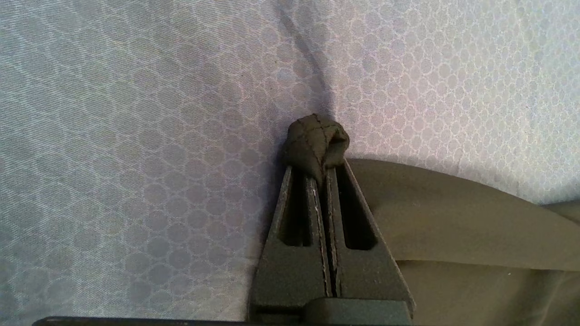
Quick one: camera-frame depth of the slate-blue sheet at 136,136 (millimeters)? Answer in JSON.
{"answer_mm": 93}
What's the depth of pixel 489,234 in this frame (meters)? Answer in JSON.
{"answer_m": 0.160}
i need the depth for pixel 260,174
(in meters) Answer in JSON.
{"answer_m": 0.110}
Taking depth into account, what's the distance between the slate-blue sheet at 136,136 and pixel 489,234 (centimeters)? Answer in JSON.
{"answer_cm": 17.8}
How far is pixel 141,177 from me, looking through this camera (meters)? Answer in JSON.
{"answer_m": 0.095}
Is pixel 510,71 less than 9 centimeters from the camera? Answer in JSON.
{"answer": false}
